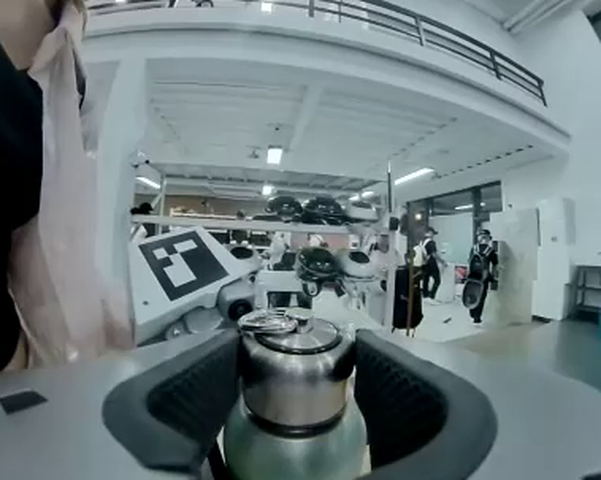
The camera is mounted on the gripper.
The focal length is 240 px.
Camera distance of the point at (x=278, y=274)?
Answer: 1993 millimetres.
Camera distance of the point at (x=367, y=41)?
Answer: 1563 millimetres.
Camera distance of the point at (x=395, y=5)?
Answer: 1918 millimetres.
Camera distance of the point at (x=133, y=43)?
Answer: 1301 millimetres.
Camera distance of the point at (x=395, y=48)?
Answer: 1612 millimetres.
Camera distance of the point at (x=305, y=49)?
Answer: 1570 millimetres.
